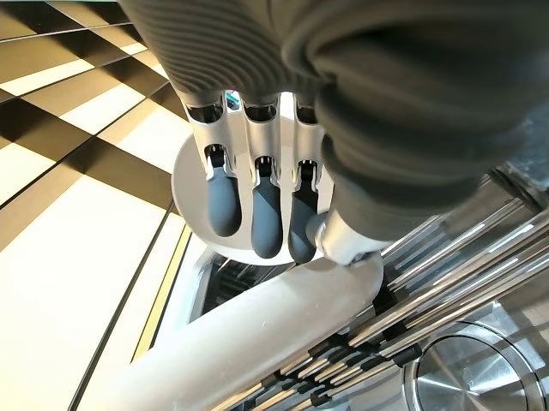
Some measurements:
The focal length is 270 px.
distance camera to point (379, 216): 3 inches
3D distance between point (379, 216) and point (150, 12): 3 inches
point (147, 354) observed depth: 6 inches
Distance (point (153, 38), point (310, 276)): 4 inches
